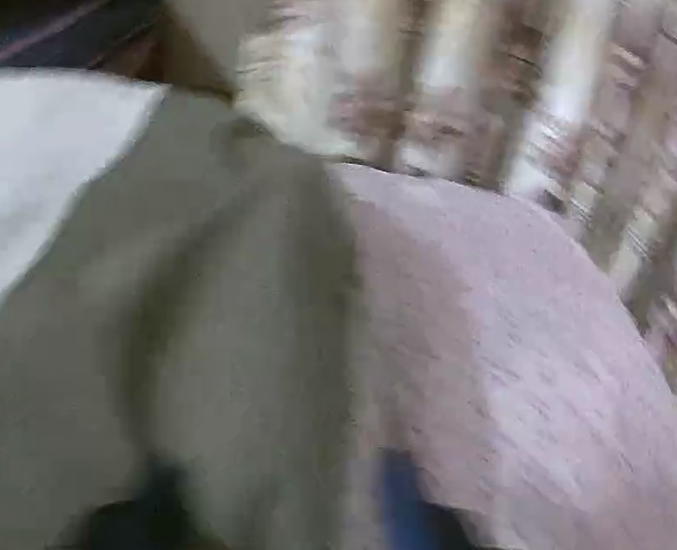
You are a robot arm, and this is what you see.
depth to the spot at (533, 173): 459 millimetres
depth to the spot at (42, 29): 1372 millimetres
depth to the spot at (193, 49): 2276 millimetres
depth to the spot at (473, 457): 208 millimetres
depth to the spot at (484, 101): 415 millimetres
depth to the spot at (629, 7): 353 millimetres
